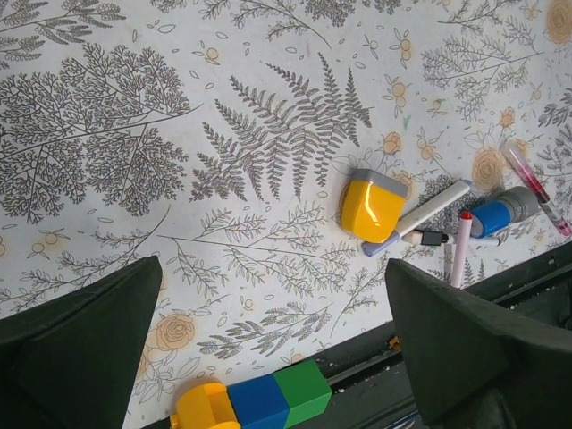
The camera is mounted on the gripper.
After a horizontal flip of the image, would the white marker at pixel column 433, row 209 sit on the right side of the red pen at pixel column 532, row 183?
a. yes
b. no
a
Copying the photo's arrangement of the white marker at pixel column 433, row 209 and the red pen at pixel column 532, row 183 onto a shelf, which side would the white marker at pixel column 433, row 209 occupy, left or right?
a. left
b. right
a
